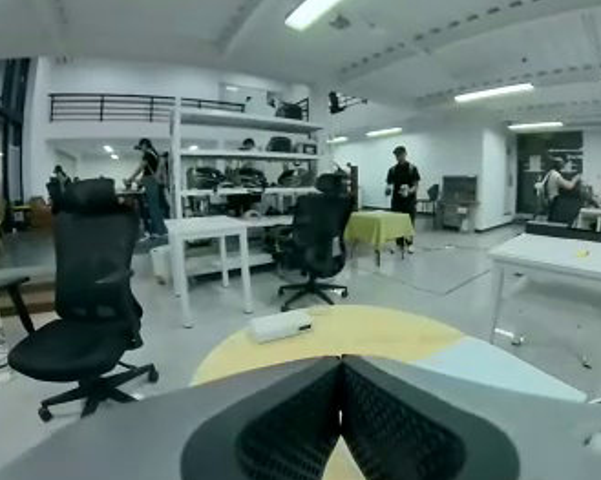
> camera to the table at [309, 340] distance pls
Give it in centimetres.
61.0
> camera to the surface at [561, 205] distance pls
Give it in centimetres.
225.2
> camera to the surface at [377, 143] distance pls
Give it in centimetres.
539.0
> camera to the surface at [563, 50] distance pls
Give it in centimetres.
196.0
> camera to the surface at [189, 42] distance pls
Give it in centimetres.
276.4
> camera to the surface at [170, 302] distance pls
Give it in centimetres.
242.2
